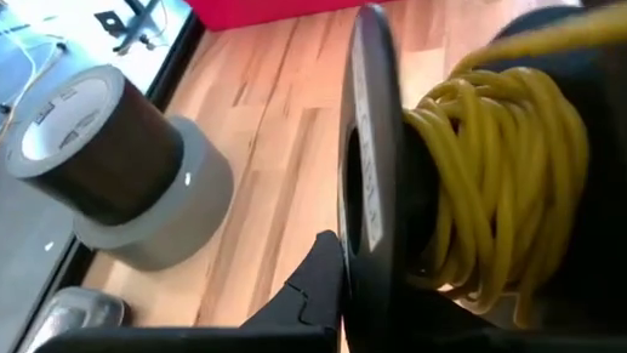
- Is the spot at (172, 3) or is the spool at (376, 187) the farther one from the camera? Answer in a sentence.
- Measured from the camera, the farther of the spot at (172, 3) and the spool at (376, 187) is the spot at (172, 3).
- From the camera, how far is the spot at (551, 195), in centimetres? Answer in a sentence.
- The z-distance from the camera to the spot at (551, 195) is 8.6 cm.
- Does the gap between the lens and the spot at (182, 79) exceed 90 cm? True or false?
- False.
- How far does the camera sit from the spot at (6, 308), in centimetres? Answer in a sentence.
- The z-distance from the camera to the spot at (6, 308) is 156.3 cm.
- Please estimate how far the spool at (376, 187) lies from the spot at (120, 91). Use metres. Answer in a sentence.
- The 3D distance between the spool at (376, 187) and the spot at (120, 91) comes to 0.259 m.
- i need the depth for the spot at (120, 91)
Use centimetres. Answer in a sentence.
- The distance between the lens and the spot at (120, 91) is 27.4 cm.
